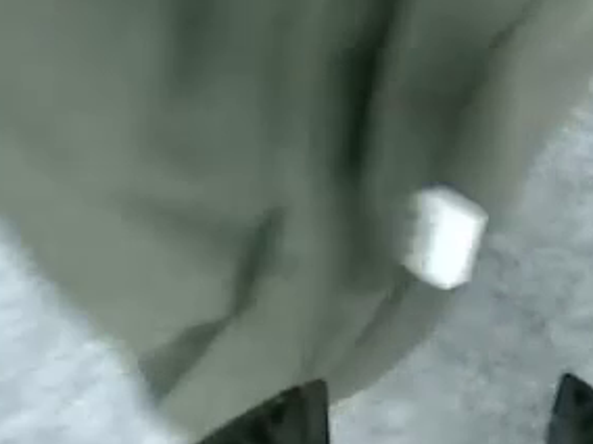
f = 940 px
Operator: How much is the distance from the surface at (389, 69) to the surface at (358, 96)? In centimetres, please.
Robot: 0.9 centimeters
Operator: How far does the surface at (358, 96) lie from the point of view of this shot?
a. 18.4 centimeters
b. 10.8 centimeters
c. 53.3 centimeters
d. 31.3 centimeters
Robot: a.
Operator: Compared with the surface at (389, 69), is the surface at (105, 344) farther from the camera?
a. No
b. Yes
Robot: b.
Operator: How far from the camera would you say the surface at (170, 261) is?
a. 31.5 centimeters
b. 49.8 centimeters
c. 19.9 centimeters
Robot: c.
Operator: From the camera, how far is the surface at (378, 434)?
a. 22.1 centimeters
b. 31.5 centimeters
c. 15.6 centimeters
d. 10.9 centimeters
Robot: a.
Operator: Guess how far the surface at (143, 226) is from the lens.
a. 19.7 centimeters
b. 39.3 centimeters
c. 9.8 centimeters
Robot: a.
Operator: Estimate the camera's range to the surface at (410, 344).
a. 20.9 centimeters
b. 6.6 centimeters
c. 37.2 centimeters
d. 11.8 centimeters
Robot: a.
